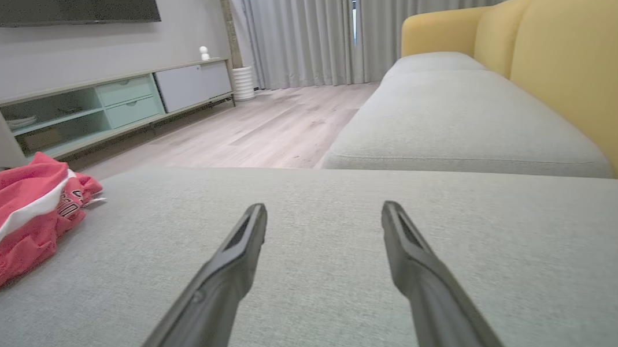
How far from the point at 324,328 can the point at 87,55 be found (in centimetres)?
272.7

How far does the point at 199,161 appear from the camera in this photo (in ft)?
5.622

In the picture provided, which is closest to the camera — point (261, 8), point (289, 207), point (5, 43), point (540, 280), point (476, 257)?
point (540, 280)

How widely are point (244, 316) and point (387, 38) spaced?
3703 mm

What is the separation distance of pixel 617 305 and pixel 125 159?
230.7 cm

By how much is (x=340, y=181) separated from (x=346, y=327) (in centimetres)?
23.9

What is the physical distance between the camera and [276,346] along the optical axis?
190mm

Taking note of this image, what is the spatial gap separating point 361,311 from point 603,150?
26.08 inches

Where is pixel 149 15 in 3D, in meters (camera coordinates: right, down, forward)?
(-1.354, -1.345, 2.491)

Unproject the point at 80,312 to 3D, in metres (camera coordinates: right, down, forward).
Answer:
(-0.203, 0.124, 0.246)

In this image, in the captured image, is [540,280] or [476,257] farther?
[476,257]

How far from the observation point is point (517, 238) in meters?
0.249

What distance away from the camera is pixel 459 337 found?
5.8 cm

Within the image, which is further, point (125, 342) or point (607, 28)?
point (607, 28)

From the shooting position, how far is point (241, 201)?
1.250 feet

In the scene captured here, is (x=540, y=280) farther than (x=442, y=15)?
No

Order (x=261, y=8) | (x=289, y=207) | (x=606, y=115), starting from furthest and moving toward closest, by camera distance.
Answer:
(x=261, y=8) → (x=606, y=115) → (x=289, y=207)

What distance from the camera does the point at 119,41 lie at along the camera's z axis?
93.06 inches

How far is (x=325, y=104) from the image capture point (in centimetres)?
275.0

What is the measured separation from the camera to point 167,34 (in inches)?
109.59

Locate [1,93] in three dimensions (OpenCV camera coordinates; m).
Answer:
(-1.840, -0.479, 1.696)

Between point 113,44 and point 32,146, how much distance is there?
1.028 meters

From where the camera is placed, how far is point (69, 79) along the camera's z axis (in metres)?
2.048
